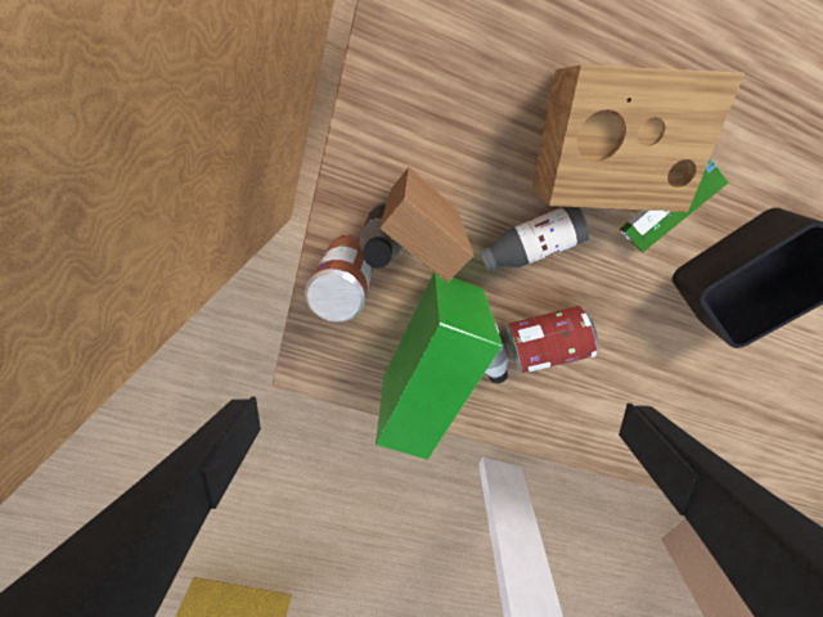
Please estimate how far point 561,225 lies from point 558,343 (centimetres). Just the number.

15.6

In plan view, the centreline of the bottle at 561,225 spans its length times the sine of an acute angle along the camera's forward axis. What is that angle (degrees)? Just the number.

25

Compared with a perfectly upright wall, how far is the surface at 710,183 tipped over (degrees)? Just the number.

90

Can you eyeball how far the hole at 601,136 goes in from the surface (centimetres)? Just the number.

1.2

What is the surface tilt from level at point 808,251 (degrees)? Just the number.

89

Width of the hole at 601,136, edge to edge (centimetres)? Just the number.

4.7

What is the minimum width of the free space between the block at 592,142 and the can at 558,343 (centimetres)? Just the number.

14.5

